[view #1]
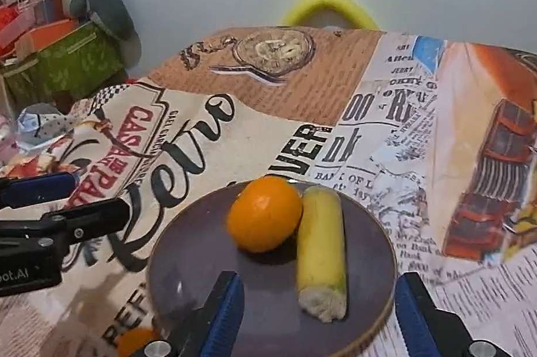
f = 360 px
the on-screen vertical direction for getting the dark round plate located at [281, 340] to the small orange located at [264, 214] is up
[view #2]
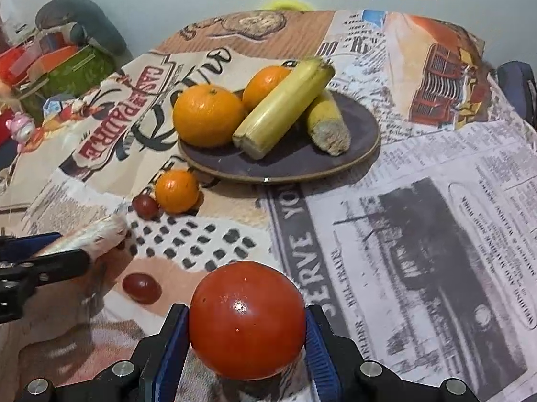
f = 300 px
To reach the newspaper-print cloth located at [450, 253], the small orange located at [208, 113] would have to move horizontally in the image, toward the right.
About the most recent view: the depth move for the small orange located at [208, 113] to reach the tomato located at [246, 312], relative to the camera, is closer
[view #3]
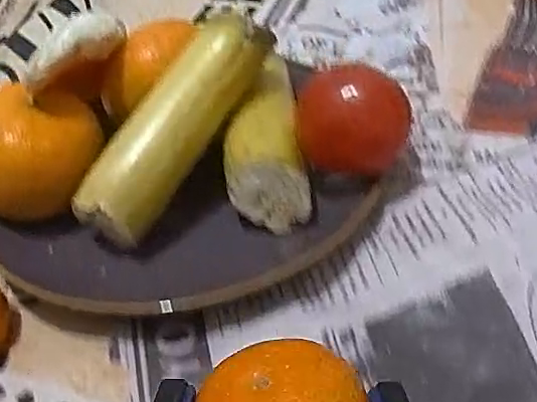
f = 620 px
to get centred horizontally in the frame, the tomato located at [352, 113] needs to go left.
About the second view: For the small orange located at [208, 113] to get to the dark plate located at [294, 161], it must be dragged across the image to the right.
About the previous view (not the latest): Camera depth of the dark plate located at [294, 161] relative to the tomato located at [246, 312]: farther.
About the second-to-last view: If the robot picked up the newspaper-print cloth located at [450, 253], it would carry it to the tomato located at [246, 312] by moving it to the left in the frame.
